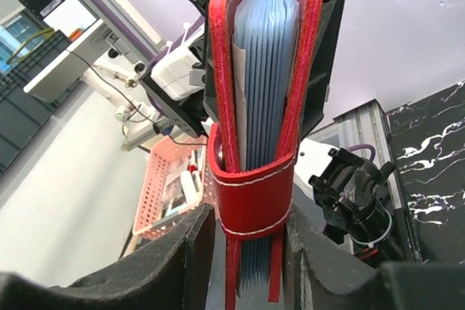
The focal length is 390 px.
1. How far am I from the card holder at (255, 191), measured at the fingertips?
1.9 inches
